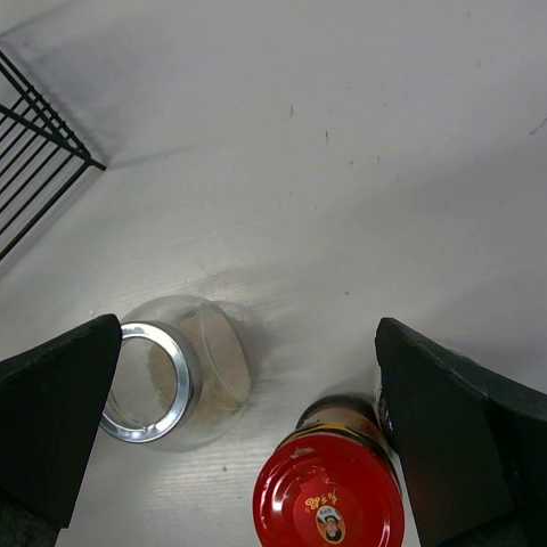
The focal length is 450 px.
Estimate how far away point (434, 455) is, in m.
0.096
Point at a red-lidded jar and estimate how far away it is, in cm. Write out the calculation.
Location: (328, 491)
Edge pixels: (261, 471), (394, 471)
Size in the image = 394 - 261 = 133 px
True size ~ 5.8 cm
Distance = focal length * true size / size in the image = 450 * 5.8 / 133 = 19.6 cm
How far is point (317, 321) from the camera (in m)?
0.331
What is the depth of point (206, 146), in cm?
36.5
